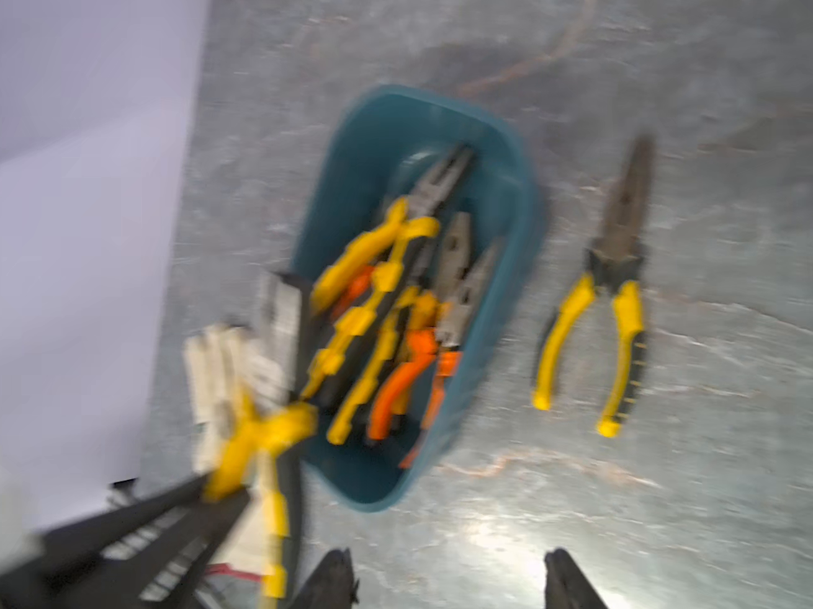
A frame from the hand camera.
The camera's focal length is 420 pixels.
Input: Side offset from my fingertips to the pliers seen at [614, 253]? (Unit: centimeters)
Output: right: 9.9
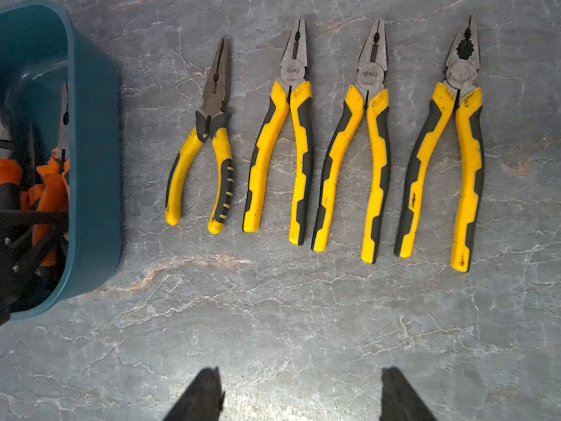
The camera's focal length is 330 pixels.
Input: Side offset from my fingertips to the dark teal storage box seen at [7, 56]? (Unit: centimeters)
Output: left: 29.2
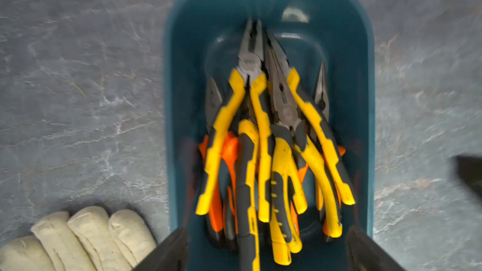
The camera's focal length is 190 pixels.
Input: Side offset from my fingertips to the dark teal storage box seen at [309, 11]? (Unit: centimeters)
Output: right: 4.3
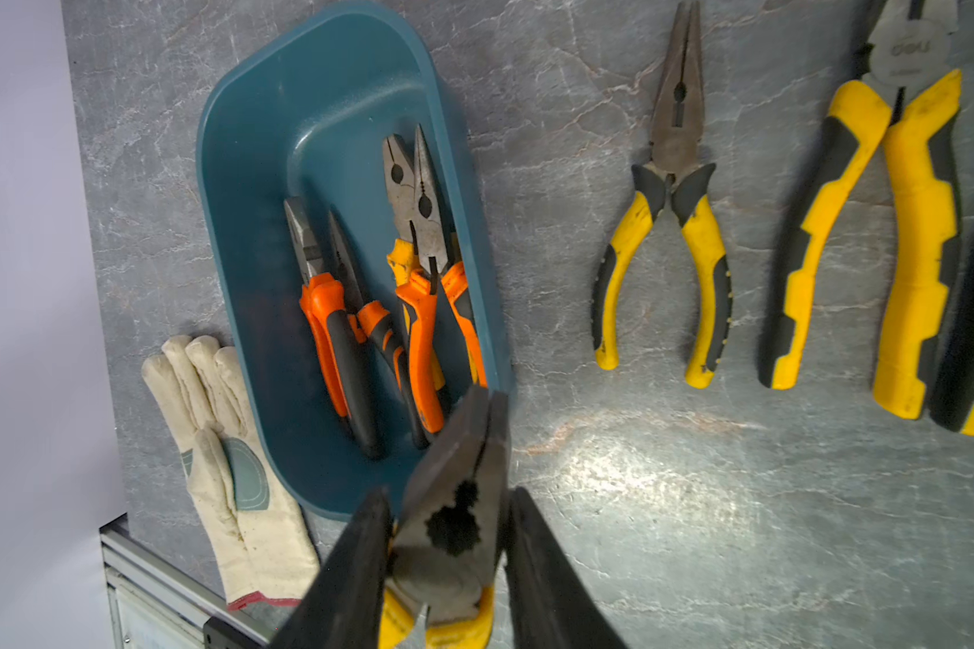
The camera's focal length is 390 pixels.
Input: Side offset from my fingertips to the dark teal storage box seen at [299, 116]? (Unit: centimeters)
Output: left: 9.5
